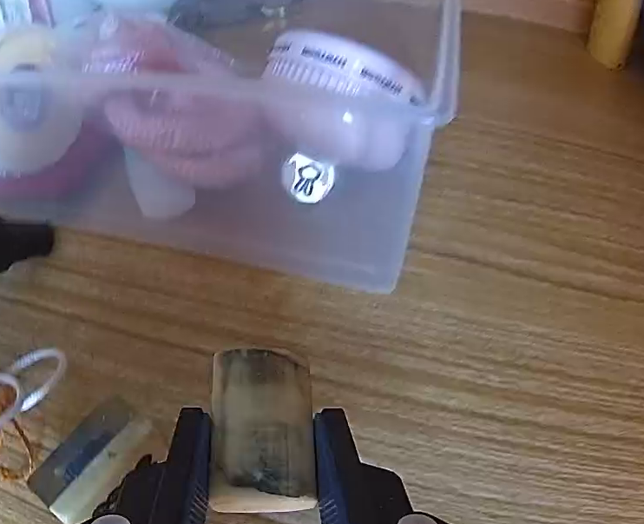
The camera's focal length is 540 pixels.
How much distance separates the camera from the spot at pixel (522, 493)? Give it in millimeters. Answer: 133 millimeters
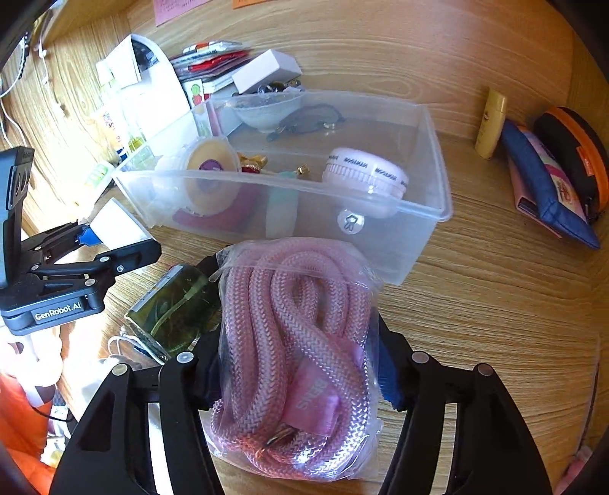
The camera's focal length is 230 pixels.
How much distance separates the camera from the spot at pixel (141, 274)? Give it in millimeters. Answer: 182 millimeters
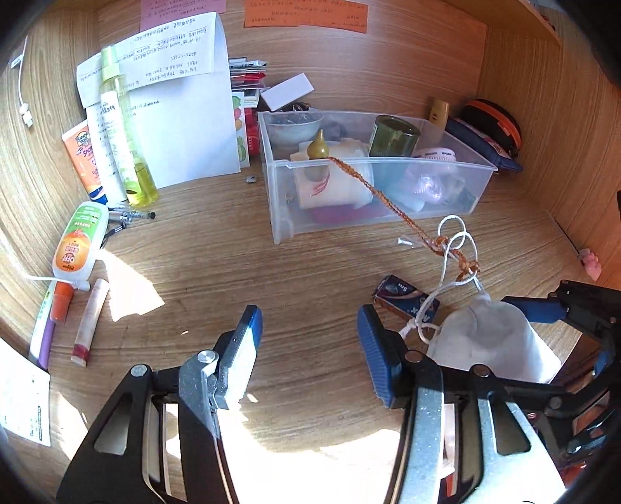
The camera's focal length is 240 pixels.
How much distance separates the camera from the spot at pixel (355, 276)? Give it in millimeters. Answer: 188 millimeters
